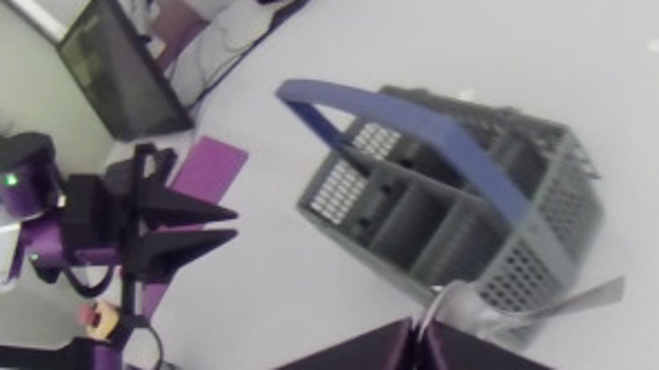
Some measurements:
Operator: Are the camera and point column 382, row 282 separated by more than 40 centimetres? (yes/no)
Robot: Yes
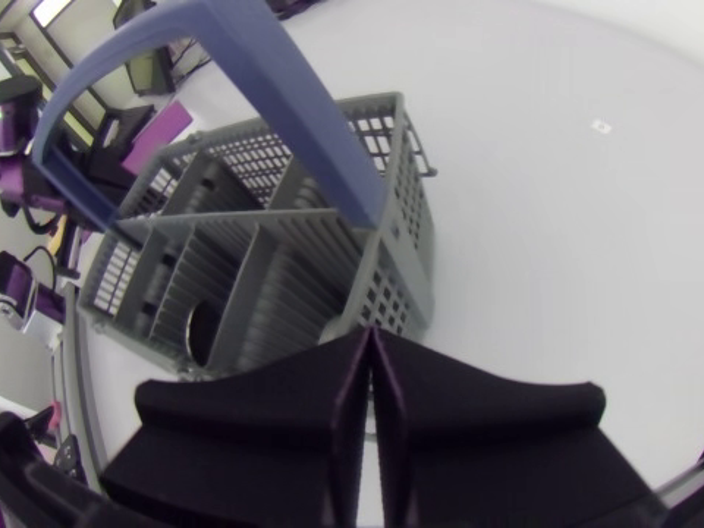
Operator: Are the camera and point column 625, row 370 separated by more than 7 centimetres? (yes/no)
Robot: Yes
